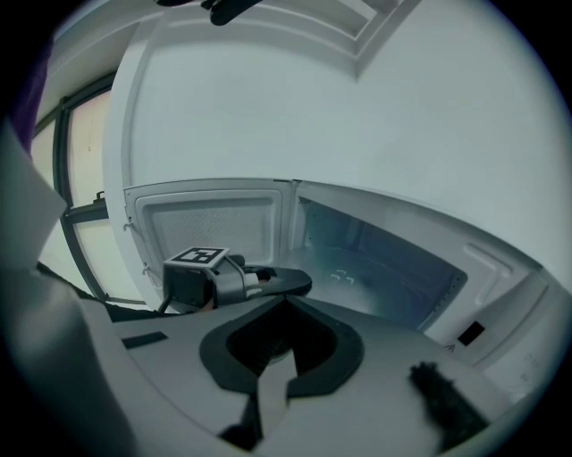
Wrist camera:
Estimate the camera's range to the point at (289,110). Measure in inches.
About 15.8in.

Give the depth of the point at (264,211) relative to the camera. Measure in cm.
That's 28.2cm.

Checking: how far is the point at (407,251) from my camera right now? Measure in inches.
Looks like 11.5in.

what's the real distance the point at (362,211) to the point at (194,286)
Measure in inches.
Estimated: 8.6in.

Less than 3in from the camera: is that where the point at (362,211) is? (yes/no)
no

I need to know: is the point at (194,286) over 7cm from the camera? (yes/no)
yes

